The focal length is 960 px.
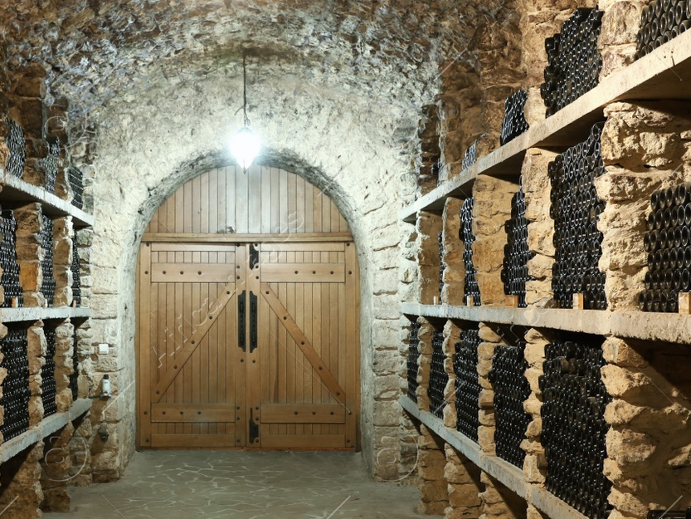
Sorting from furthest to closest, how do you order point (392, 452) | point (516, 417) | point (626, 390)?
point (392, 452) > point (516, 417) > point (626, 390)

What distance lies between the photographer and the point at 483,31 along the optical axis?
24.4ft

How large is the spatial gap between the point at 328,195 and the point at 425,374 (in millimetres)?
3964

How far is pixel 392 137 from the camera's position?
34.1 feet

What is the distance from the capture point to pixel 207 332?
12.5m

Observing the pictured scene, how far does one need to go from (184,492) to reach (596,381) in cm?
589

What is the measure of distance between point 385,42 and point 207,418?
5938 millimetres

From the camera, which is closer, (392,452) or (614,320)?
(614,320)

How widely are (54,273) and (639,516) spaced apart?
6.25 m

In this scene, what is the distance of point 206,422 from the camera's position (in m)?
12.4

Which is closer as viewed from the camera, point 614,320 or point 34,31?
point 614,320

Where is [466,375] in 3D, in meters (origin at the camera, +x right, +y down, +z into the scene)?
(0.92, 0.90, 7.56)

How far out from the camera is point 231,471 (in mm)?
10980

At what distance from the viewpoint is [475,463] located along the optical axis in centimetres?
706

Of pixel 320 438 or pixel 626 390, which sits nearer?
pixel 626 390

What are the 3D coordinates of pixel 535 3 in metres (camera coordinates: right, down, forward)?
(1.20, -1.64, 6.42)

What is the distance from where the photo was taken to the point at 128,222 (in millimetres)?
11067

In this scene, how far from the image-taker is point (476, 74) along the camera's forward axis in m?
8.17

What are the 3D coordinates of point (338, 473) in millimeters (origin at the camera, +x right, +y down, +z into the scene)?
(-90, 2453, 10993)

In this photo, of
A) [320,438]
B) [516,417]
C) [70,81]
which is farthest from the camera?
[320,438]

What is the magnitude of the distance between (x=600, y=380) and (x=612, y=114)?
53.2 inches

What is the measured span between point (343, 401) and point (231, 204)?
2958 mm

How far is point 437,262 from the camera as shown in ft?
31.2
